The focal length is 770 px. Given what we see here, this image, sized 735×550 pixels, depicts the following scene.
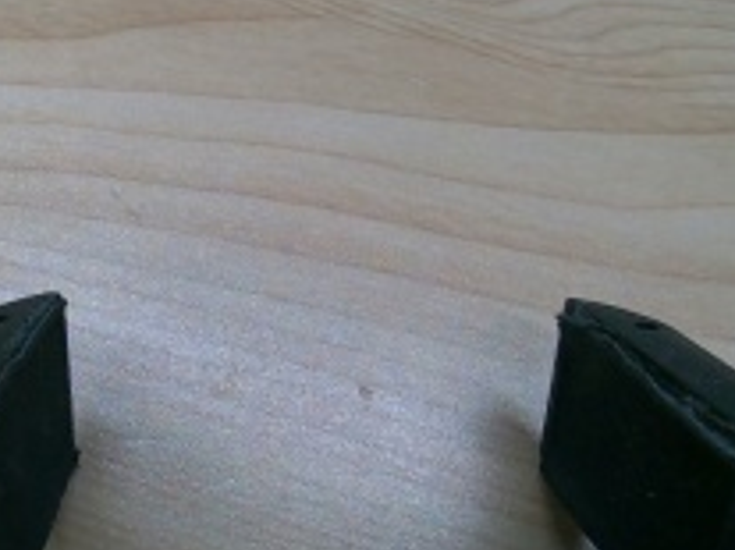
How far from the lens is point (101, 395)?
104 millimetres

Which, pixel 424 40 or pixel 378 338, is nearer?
pixel 378 338

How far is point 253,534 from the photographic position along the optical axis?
3.84 inches

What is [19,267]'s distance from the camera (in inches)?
4.46

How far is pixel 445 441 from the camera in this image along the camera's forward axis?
0.356 ft

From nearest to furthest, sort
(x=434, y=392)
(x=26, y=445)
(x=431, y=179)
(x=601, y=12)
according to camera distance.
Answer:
1. (x=26, y=445)
2. (x=434, y=392)
3. (x=431, y=179)
4. (x=601, y=12)

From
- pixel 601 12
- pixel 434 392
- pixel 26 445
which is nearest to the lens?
pixel 26 445

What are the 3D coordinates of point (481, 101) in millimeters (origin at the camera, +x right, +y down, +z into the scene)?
(19, -31, 144)

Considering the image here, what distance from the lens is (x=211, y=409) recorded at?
106 mm

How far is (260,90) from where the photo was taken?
0.456 ft

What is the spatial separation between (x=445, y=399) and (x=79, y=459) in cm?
5.2

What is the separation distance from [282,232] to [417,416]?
36mm

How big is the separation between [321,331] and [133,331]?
2.8 cm

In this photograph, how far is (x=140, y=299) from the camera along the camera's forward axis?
0.372 ft

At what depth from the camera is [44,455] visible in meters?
0.076

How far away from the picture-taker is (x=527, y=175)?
0.136m

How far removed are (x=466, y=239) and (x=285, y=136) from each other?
3.5 centimetres

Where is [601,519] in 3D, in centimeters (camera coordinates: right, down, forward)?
(2.4, 2.6, 8.4)

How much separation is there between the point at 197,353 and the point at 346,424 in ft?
0.078

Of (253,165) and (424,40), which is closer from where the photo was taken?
(253,165)

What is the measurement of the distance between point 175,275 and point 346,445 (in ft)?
0.121

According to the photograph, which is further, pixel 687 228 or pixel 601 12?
pixel 601 12

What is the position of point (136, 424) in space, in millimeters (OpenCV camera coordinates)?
(-32, 21, 103)
